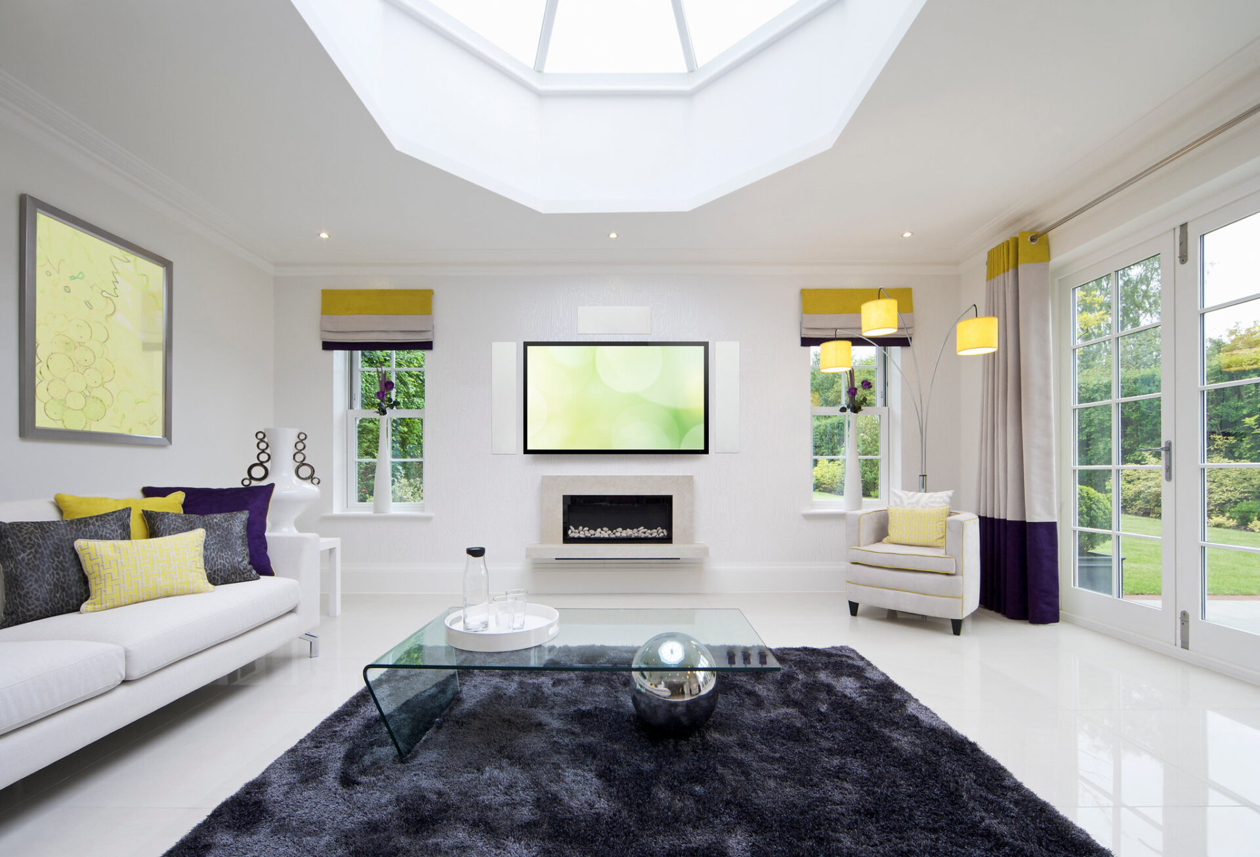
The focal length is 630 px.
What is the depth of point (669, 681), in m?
2.111
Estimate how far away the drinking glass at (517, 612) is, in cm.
232.8
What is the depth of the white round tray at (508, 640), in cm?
210.7
